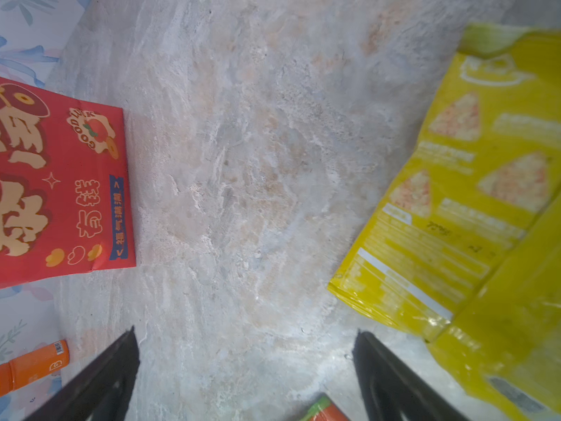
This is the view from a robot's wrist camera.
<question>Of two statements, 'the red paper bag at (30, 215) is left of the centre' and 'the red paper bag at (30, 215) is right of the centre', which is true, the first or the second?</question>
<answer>The first</answer>
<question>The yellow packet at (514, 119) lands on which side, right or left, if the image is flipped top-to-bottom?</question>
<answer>Right</answer>
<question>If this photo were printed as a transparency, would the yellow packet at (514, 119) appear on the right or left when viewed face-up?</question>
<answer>Right</answer>
